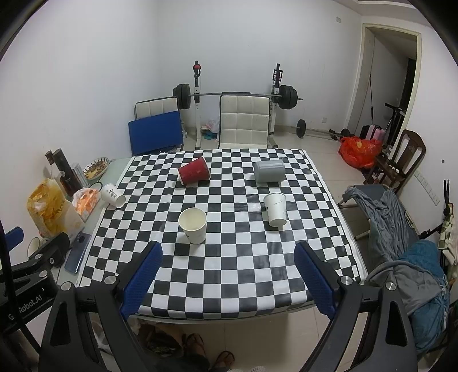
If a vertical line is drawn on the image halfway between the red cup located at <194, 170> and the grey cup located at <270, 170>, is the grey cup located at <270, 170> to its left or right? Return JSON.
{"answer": "right"}

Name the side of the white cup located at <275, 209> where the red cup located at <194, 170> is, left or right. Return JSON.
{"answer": "left"}

